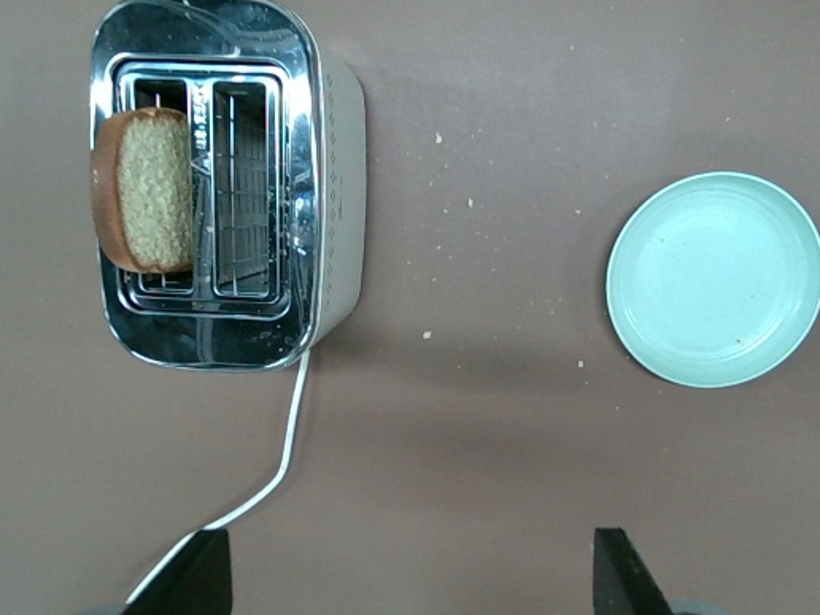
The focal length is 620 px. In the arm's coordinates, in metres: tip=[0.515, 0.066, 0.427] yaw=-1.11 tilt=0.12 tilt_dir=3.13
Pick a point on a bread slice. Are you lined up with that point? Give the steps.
Bread slice: pixel (142, 207)
Spot straight below the gripper: (467, 285)
Gap right in the picture ≈ -0.193 m
Gap up in the picture ≈ 0.085 m
Picture right, in the arm's axes = (cos(yaw), sin(yaw)) = (cos(-1.11), sin(-1.11)) = (0.445, -0.896)
Picture up, in the arm's axes = (-sin(yaw), cos(yaw)) = (0.896, 0.445)
Move = gap right × picture right + gap up × picture up = -0.193 × (0.445, -0.896) + 0.085 × (0.896, 0.445) = (-0.010, 0.211) m
Goal = tip + move = (0.515, 0.066) + (-0.010, 0.211) = (0.505, 0.277) m
Distance to move = √((-0.010)² + 0.211²) = 0.211 m
Lined up (within 0.02 m)? 0.211 ≥ 0.02, so no
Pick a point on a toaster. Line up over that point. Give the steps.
Toaster: pixel (274, 104)
Spot straight below the gripper: (467, 285)
Gap right in the picture ≈ -0.114 m
Gap up in the picture ≈ 0.147 m
Picture right, in the arm's axes = (cos(yaw), sin(yaw)) = (cos(-1.11), sin(-1.11)) = (0.445, -0.896)
Picture up, in the arm's axes = (-sin(yaw), cos(yaw)) = (0.896, 0.445)
Move = gap right × picture right + gap up × picture up = -0.114 × (0.445, -0.896) + 0.147 × (0.896, 0.445) = (0.081, 0.168) m
Goal = tip + move = (0.515, 0.066) + (0.081, 0.168) = (0.596, 0.234) m
Distance to move = √(0.081² + 0.168²) = 0.187 m
Lined up before moving (within 0.02 m)? 0.187 ≥ 0.02, so no
